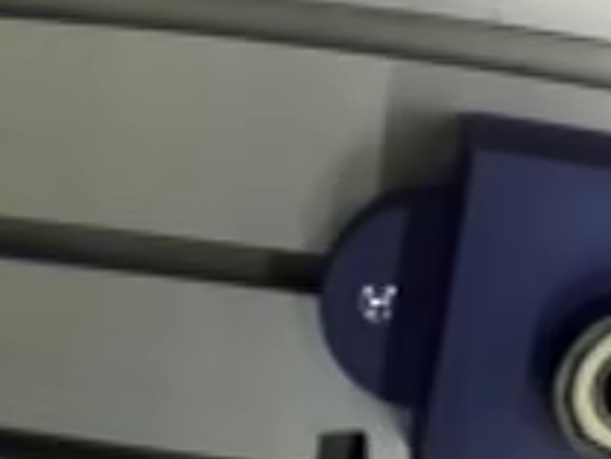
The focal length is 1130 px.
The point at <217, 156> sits 8.5 inches from the camera.
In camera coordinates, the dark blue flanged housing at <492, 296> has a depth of 7.7 inches.
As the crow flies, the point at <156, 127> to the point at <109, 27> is 0.8 inches.
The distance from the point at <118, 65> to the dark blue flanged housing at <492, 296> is 3.2 inches.
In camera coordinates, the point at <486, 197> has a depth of 7.5 inches.
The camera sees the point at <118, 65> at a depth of 8.3 inches.
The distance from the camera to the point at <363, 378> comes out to 8.6 inches.
